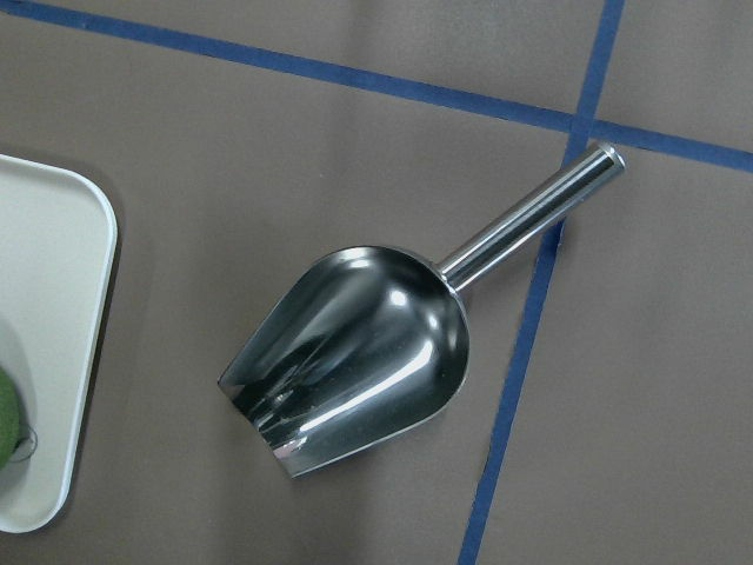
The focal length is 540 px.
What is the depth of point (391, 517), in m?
0.32
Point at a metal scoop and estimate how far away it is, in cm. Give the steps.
Location: (353, 353)
Edges: (258, 431), (613, 150)
Size in pixels = √((613 - 258)² + (431 - 150)²) = 453 px
Actual size ≈ 23.0 cm
Distance from the camera = focal length · actual size / size in pixels = 540 · 23.0 / 453 = 27.4 cm
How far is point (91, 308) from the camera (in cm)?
31.9
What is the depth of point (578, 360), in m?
0.30
